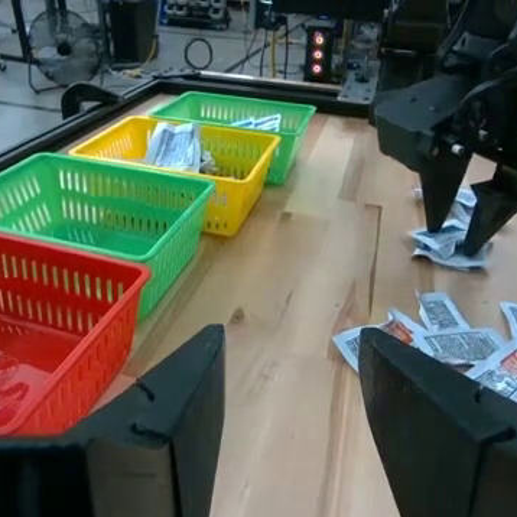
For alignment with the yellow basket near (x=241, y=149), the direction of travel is left.
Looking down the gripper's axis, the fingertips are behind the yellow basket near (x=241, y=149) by 16 inches.
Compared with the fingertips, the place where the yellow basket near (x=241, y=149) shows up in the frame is higher.
